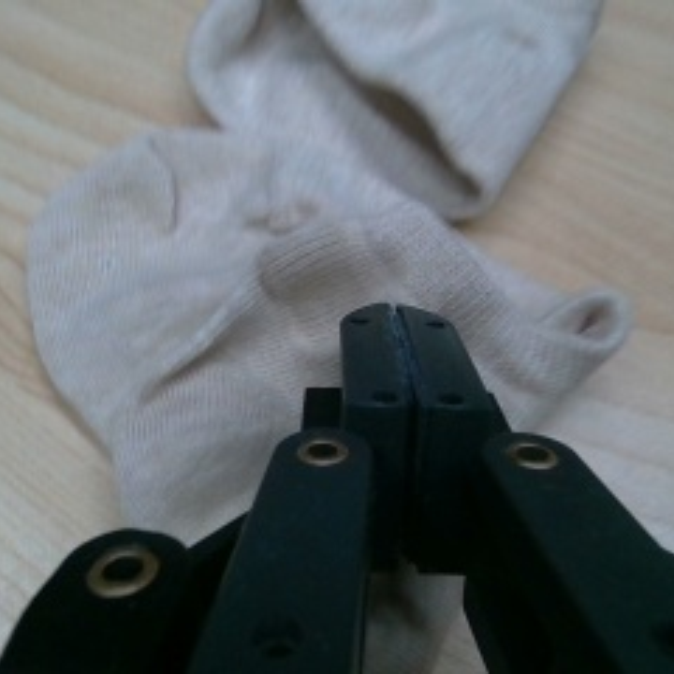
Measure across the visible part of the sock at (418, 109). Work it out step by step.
True span: about 8.2 cm
Opposite edges: (206, 109), (551, 109)
Apparent span = 551 - 206 = 345 px
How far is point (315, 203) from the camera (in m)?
0.119
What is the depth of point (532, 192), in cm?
14.6
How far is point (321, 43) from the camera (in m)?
0.153
